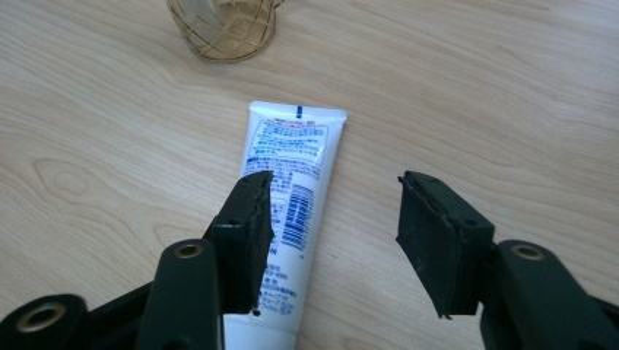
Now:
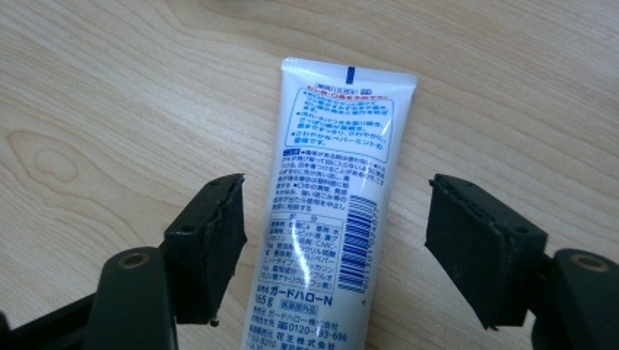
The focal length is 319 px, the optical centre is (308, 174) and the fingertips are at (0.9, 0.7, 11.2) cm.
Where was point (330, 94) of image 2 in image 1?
[284, 124]
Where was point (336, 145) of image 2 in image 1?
[285, 153]
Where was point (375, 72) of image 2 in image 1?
[317, 109]
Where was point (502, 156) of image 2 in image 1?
[413, 165]
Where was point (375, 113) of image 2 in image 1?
[315, 134]
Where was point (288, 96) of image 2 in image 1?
[252, 126]
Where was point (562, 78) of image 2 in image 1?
[452, 111]
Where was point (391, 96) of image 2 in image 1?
[328, 125]
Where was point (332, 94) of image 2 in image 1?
[285, 124]
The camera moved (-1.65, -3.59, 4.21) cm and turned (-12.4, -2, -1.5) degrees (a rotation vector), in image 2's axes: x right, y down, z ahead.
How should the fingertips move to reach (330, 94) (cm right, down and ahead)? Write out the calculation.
In image 1: (284, 124)
Lens distortion: small
Corrected for the turn = (284, 124) rotated by (12.4, 2, 1.5) degrees = (296, 49)
Disparity in y = 49 − 94 = -45 px
Pixels from centre = 49 − 174 = -125 px
Depth = (focal length × move down − pixels from centre × move ahead) / disparity = (319 × (-3.59) − (-125) × 4.21) / (-45) = (-1145.21 − (-526.25)) / (-45) = -618.96 / (-45) = 13.8 cm
Right of the camera = (x − centre x) × depth / focal length = (330 − 308) × 13.8 / 319 = 1.0 cm
Down from the camera = (y − centre y) × depth / focal length = (94 − 174) × 13.8 / 319 = -3.5 cm
From the fingertips = (right, down, depth) − fingertips = (1.0, -3.5, 13.8) − (0.9, 0.7, 11.2) = (0.1, -4.2, 2.6) cm
Between the fingers? no
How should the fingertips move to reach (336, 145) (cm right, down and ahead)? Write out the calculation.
In image 1: (285, 153)
Lens distortion: small
Corrected for the turn = (285, 153) rotated by (12.4, 2, 1.5) degrees = (297, 81)
Disparity in y = 81 − 145 = -64 px
Pixels from centre = 81 − 174 = -93 px
Depth = (focal length × move down − pixels from centre × move ahead) / disparity = (319 × (-3.59) − (-93) × 4.21) / (-64) = (-1145.21 − (-391.53)) / (-64) = -753.68 / (-64) = 11.8 cm
Right of the camera = (x − centre x) × depth / focal length = (336 − 308) × 11.8 / 319 = 1.0 cm
Down from the camera = (y − centre y) × depth / focal length = (145 − 174) × 11.8 / 319 = -1.1 cm
From the fingertips = (right, down, depth) − fingertips = (1.0, -1.1, 11.8) − (0.9, 0.7, 11.2) = (0.1, -1.8, 0.6) cm
Between the fingers? maybe
